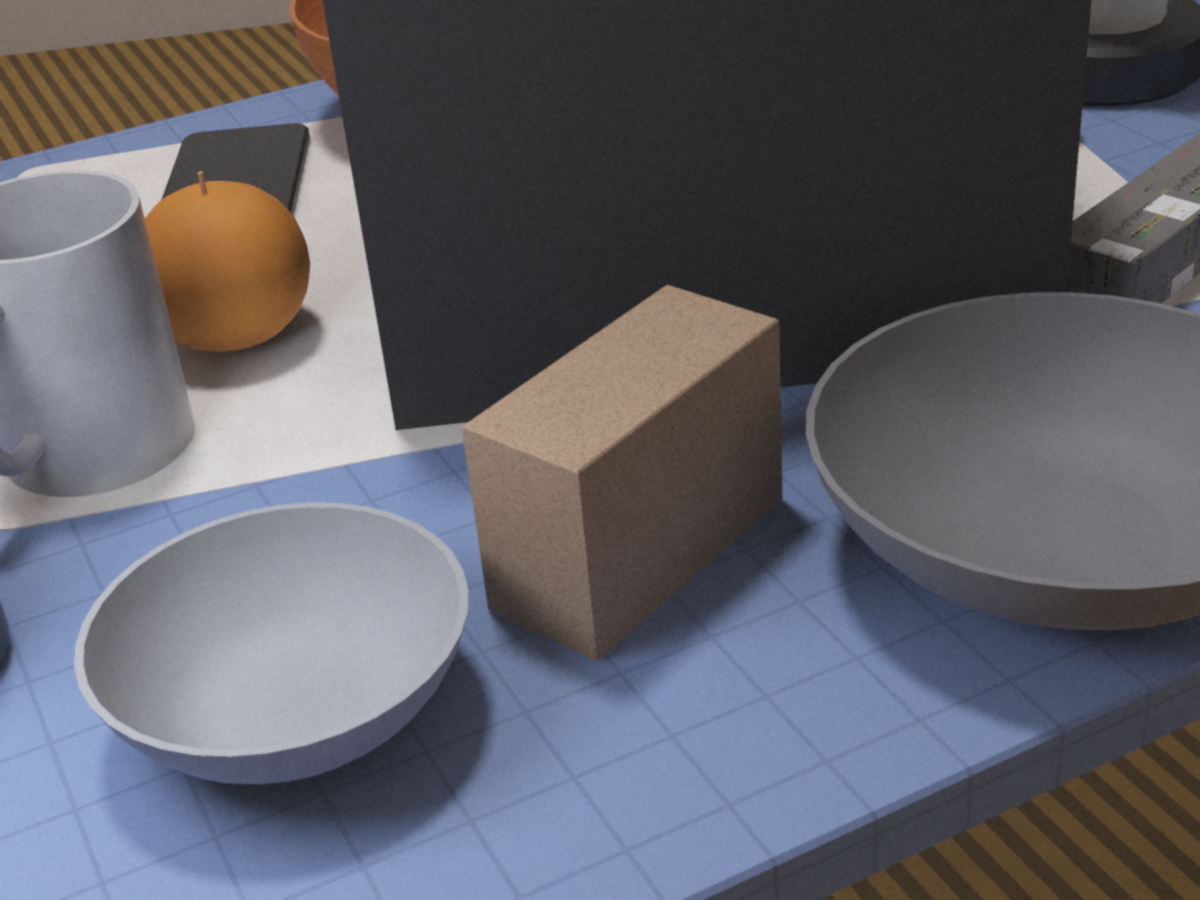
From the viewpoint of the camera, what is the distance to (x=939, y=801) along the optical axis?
1.884ft

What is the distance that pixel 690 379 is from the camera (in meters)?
0.63

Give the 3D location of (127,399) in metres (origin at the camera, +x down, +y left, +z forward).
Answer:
(-0.021, 0.199, 0.733)

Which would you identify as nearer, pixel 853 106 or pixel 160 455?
pixel 853 106

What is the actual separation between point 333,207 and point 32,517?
296mm

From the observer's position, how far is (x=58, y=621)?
67.8 centimetres

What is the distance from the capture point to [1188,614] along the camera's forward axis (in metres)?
0.58

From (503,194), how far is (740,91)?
105 millimetres

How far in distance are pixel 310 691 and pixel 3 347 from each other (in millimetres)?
206

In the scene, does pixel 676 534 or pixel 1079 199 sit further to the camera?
pixel 1079 199

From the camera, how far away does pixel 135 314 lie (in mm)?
723

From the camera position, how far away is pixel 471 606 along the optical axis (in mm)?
666

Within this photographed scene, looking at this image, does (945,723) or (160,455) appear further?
(160,455)

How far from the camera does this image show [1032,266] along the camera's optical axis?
2.474ft

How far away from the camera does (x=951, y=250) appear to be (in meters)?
0.75

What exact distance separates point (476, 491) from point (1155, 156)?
49.8 cm

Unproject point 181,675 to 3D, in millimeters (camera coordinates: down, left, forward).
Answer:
(82, 152, 631)

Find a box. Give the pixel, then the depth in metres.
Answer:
(626, 467), 0.609 metres
